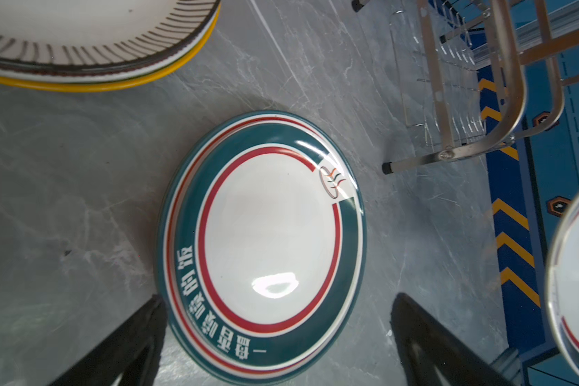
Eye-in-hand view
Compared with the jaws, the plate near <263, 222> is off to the left.
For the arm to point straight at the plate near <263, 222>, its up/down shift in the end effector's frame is 35 millimetres down.
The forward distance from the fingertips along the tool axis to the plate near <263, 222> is 96 millimetres.
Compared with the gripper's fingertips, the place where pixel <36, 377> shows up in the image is lower.
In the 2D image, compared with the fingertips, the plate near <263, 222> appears higher.
